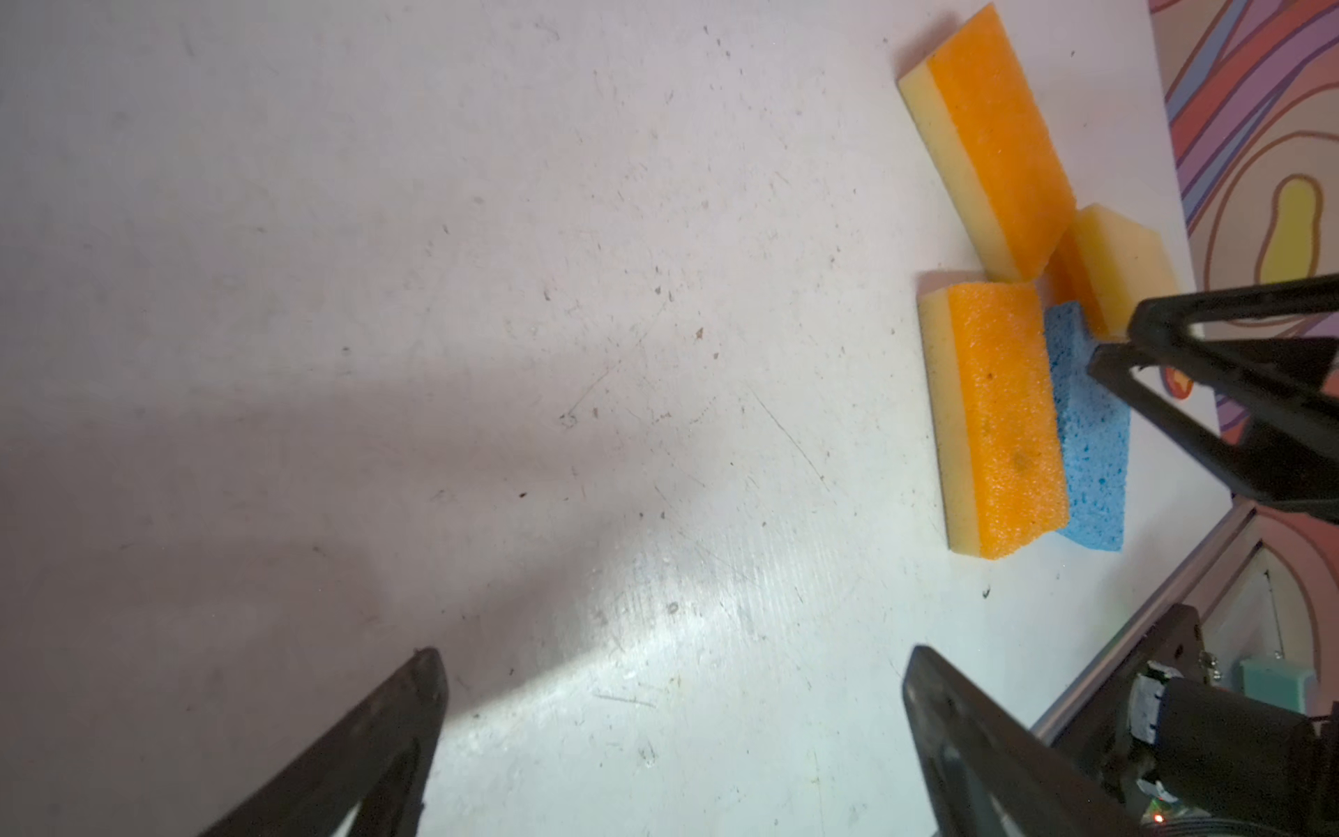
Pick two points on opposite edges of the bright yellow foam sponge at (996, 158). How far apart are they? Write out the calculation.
True span ~ 11.5 cm
Edges: (945, 43), (1044, 266)
Span in the image = sqrt((1044 - 945)**2 + (266 - 43)**2) = 244 px
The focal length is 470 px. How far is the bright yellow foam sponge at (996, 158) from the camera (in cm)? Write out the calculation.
Depth = focal length * true span / span in the image = 470 * 11.5 / 244 = 22.2 cm
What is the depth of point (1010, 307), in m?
0.225
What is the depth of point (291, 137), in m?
0.115
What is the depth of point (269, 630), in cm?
10.7
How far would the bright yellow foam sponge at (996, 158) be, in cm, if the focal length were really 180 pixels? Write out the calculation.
Depth = focal length * true span / span in the image = 180 * 11.5 / 244 = 8.5 cm
